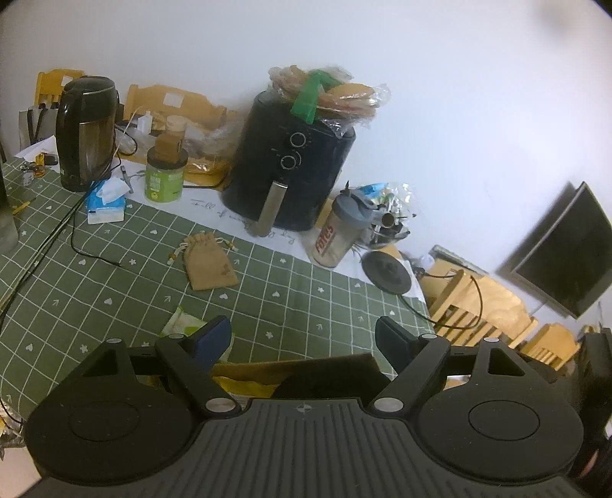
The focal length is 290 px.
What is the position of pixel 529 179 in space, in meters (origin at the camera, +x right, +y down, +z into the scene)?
(0.907, -0.303, 0.838)

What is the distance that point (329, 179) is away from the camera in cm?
63.4

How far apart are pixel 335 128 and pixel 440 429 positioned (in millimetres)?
541

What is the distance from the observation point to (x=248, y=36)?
0.693 meters

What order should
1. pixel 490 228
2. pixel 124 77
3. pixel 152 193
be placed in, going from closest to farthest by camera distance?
pixel 152 193
pixel 124 77
pixel 490 228

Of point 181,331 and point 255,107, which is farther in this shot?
point 255,107

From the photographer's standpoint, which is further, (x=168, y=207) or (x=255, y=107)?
(x=168, y=207)

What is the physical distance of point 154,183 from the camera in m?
0.561

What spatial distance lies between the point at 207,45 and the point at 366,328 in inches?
38.17

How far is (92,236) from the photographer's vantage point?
462 mm

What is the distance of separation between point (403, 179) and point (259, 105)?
610 mm

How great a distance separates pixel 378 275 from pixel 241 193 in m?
0.399

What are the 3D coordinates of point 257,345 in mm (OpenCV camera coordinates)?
(-78, 153, 465)

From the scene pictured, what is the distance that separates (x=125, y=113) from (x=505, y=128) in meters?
1.359

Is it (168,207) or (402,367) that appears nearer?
(402,367)

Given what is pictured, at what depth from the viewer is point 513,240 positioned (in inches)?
40.01

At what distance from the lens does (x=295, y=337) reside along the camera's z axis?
50.6cm

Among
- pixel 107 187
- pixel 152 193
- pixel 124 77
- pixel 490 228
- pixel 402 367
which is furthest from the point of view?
pixel 490 228

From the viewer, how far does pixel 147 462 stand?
3.7 cm

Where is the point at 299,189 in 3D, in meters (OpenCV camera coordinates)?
(-0.008, -0.146, 0.620)

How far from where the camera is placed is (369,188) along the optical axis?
686mm

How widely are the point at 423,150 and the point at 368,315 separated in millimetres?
611

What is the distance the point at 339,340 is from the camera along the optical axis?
0.538 meters
